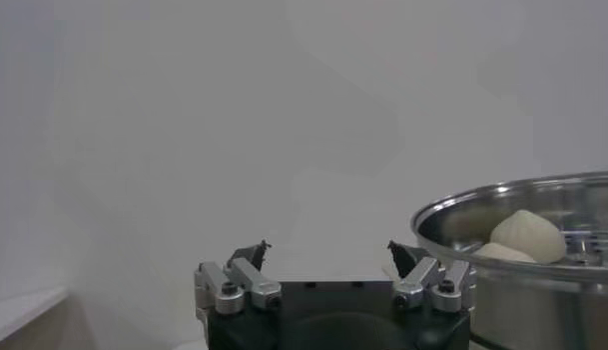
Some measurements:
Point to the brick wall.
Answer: brick wall not visible
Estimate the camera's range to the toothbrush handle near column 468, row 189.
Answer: no toothbrush handle visible
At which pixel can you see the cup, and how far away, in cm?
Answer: can't see any cup
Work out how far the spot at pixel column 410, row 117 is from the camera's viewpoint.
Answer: 65.4 cm
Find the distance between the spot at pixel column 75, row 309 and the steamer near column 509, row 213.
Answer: 78.8 cm
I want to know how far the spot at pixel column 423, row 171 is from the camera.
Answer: 66.9 cm
